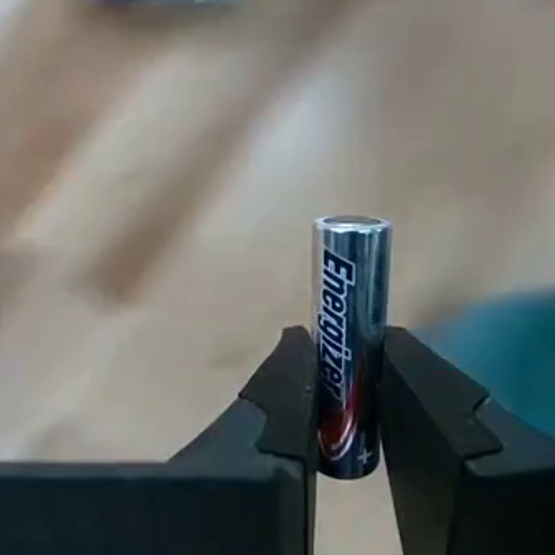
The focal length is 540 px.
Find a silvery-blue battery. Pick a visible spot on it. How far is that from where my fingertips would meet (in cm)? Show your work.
Where the fingertips would meet: at (353, 355), depth ≈ 11.0 cm
Silvery-blue battery: at (349, 339), depth ≈ 9.2 cm
Forward = object depth − fingertip depth = 9.2 − 11.0 = -1.8 cm
Right of the fingertips ≈ -0.2 cm
Down from the fingertips ≈ -0.6 cm
Straight-line distance = √(forward² + right² + down²) = √((-1.8)² + (-0.2)² + (-0.6)²) = 1.9 cm
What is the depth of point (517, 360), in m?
0.228
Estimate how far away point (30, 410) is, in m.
0.182
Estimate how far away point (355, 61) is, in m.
0.207
